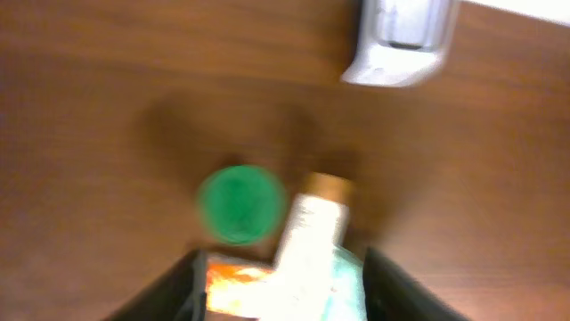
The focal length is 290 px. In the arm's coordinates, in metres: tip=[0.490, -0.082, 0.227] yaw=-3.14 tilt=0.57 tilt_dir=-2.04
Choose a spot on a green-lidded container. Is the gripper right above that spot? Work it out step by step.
Green-lidded container: at (242, 194)
Where the gripper would land: (233, 209)
Gap right in the picture ≈ 0.007 m
Gap up in the picture ≈ 0.012 m
Picture right, in the arm's axes = (cos(yaw), sin(yaw)) = (cos(-3.14), sin(-3.14)) = (-1.000, -0.002)
Picture up, in the arm's axes = (-sin(yaw), cos(yaw)) = (0.002, -1.000)
Move = gap right × picture right + gap up × picture up = 0.007 × (-1.000, -0.002) + 0.012 × (0.002, -1.000) = (-0.007, -0.012) m
Goal = tip + move = (0.490, -0.082) + (-0.007, -0.012) = (0.483, -0.094) m
Distance to move = √((-0.007)² + (-0.012)²) = 0.014 m
Lined up (within 0.02 m)? 0.014 < 0.02, so yes
